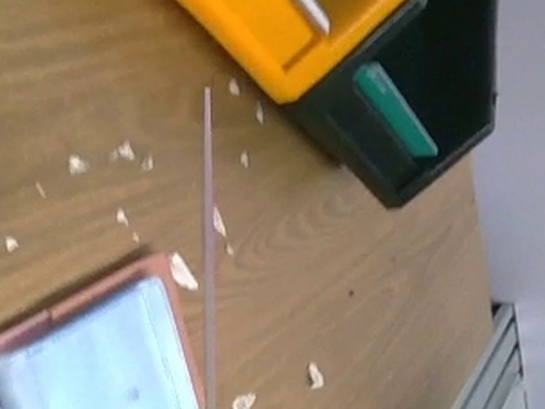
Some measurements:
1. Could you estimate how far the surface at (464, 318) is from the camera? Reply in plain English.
The estimated depth of the surface at (464, 318) from the camera is 585 millimetres.
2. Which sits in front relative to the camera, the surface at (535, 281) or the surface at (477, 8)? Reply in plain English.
Checking the surface at (535, 281) against the surface at (477, 8), the one with less depth is the surface at (477, 8).
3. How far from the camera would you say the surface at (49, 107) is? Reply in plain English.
The camera sees the surface at (49, 107) at a depth of 223 millimetres.
